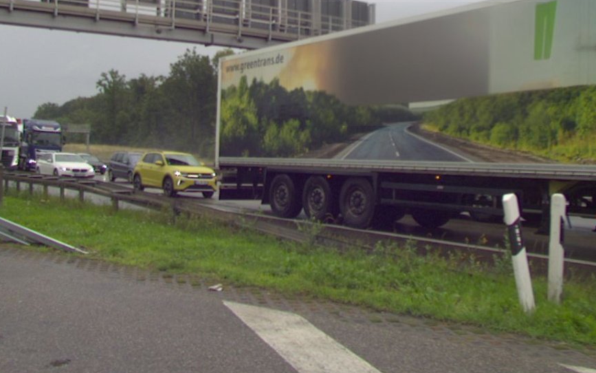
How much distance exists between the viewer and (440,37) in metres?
12.2

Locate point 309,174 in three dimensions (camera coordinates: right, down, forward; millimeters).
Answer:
(265, -277, 15893)

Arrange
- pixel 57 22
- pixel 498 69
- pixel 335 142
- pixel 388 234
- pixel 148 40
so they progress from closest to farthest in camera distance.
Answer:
1. pixel 498 69
2. pixel 388 234
3. pixel 335 142
4. pixel 57 22
5. pixel 148 40

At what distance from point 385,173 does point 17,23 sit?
49.1ft

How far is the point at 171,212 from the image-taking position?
1225 cm

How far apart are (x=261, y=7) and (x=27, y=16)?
9.55 metres

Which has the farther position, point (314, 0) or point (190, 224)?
point (314, 0)

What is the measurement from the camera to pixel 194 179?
2353 centimetres

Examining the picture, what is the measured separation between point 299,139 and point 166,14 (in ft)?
42.7

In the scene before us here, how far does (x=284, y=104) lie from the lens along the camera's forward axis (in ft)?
52.4

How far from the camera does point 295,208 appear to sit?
15766 millimetres

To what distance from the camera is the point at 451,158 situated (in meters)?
12.1

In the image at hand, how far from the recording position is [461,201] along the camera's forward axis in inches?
592

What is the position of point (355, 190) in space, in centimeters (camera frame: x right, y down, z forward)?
(116, 6, 1413)

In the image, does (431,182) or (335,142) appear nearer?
(431,182)

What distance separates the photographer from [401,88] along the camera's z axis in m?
13.0

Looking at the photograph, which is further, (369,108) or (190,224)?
(369,108)

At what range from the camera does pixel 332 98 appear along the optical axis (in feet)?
47.5

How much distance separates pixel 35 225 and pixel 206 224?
288 cm

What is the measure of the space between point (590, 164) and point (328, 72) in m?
6.09

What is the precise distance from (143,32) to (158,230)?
15284 mm

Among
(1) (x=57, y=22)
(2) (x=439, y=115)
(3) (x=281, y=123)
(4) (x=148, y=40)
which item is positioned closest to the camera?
(2) (x=439, y=115)

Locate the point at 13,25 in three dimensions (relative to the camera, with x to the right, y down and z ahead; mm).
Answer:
(-9538, -5239, 22072)
